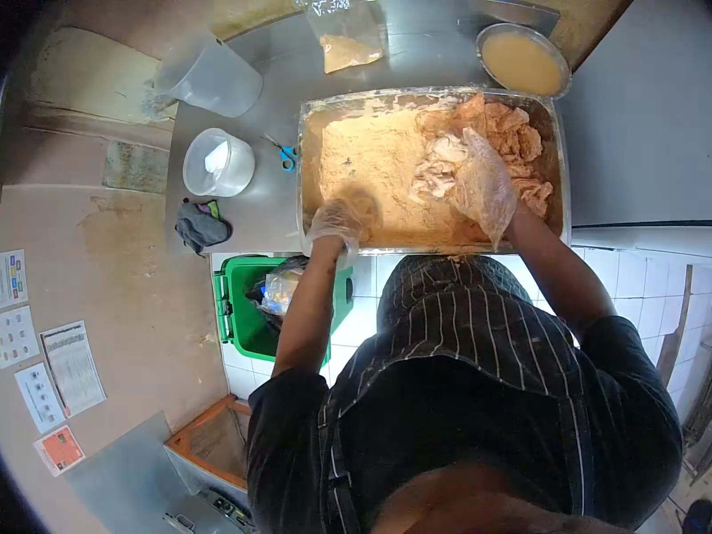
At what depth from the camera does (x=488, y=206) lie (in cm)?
34.8

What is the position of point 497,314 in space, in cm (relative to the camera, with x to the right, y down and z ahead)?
(15.6, 5.3, 27.0)

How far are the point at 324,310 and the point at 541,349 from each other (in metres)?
0.317

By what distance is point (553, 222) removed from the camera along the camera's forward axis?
0.427 metres

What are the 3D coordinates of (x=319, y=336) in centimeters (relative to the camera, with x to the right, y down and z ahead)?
(-5.7, 10.8, 41.5)

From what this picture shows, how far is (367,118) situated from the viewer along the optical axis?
0.553 m

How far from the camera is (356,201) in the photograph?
555mm

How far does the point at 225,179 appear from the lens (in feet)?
1.921

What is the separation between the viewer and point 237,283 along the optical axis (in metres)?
1.050

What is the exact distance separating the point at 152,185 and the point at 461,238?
154.6 cm

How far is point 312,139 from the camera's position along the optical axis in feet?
1.780

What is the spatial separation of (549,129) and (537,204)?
0.165 meters

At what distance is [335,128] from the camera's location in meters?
0.577

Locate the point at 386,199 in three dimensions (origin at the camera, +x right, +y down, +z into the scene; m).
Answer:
(0.064, -0.145, 0.572)

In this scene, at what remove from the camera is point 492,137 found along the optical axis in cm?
46.1
